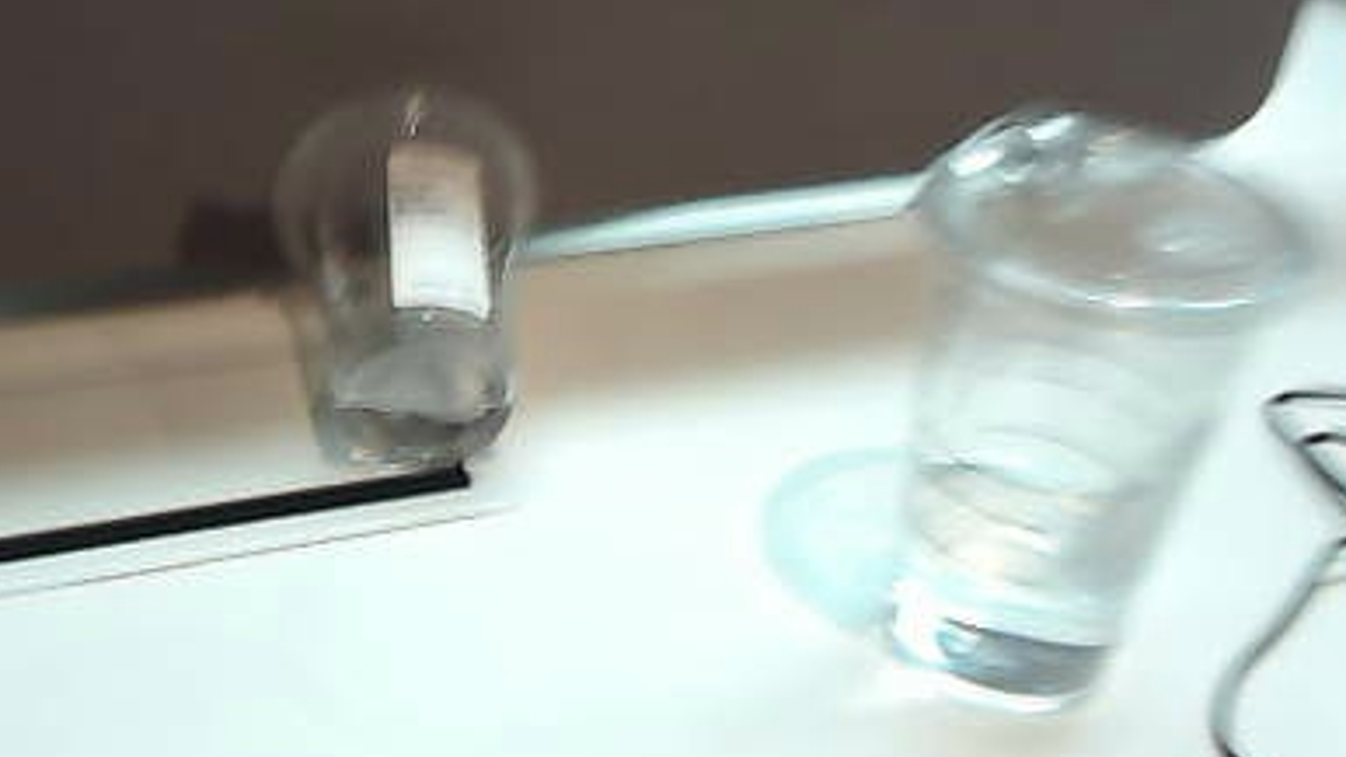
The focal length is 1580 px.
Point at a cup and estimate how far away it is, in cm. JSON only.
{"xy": [1110, 273], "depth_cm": 37.0}
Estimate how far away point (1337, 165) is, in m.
0.765
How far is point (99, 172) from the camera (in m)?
0.571
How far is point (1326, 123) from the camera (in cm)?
80.5
